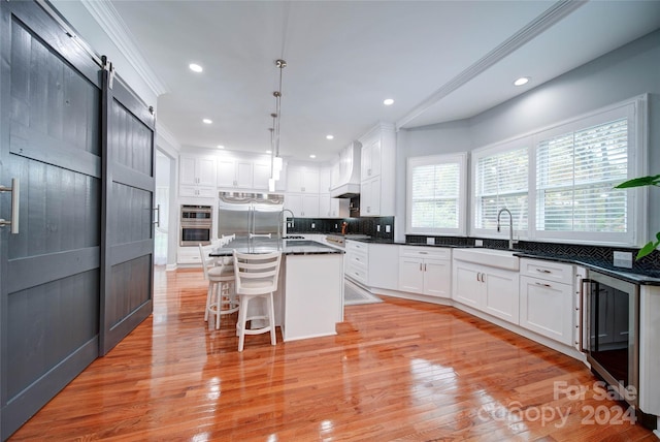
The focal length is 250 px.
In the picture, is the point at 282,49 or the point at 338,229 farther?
the point at 338,229

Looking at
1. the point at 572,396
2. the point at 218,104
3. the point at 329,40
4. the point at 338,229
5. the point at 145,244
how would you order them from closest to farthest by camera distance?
the point at 572,396
the point at 329,40
the point at 145,244
the point at 218,104
the point at 338,229

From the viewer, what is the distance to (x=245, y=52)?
2.48 meters

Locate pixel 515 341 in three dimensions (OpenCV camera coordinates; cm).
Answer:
(185, 120, 249)

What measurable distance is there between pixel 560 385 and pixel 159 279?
18.7 ft

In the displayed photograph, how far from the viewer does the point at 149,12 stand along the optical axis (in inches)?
80.7

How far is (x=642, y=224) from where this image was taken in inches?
80.5

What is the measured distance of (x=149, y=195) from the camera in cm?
288

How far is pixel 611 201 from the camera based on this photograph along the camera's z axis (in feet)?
7.39

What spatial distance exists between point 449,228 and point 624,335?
2.26 meters

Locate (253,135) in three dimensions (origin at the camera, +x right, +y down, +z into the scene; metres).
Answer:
(-1.53, -1.69, 4.98)

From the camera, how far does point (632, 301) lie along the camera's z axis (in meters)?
1.54

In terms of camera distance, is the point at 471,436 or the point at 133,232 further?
the point at 133,232

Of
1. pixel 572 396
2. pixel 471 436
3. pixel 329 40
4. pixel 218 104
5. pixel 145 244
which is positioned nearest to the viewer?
pixel 471 436

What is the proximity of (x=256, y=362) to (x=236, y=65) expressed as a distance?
2.94 meters

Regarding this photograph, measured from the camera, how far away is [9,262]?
129 centimetres

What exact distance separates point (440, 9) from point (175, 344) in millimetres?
3629

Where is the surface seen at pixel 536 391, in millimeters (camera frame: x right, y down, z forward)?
(1431, 1181, 1731)

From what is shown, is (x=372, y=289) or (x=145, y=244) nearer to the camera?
(x=145, y=244)

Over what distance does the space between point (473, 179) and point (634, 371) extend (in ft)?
8.77

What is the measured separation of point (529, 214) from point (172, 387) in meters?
3.84

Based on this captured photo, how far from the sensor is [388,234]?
14.7 ft

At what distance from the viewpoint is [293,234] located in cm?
653
